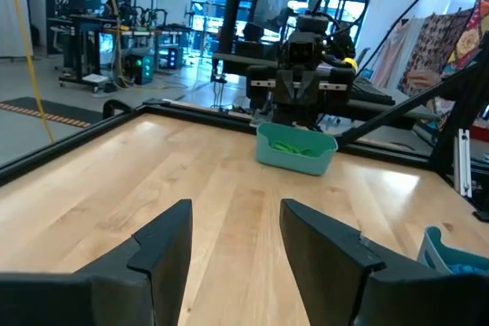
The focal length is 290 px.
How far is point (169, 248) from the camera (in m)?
0.071
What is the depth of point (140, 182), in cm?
45.5
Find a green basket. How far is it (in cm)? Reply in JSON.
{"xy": [293, 159], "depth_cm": 55.1}
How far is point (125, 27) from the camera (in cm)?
450.9
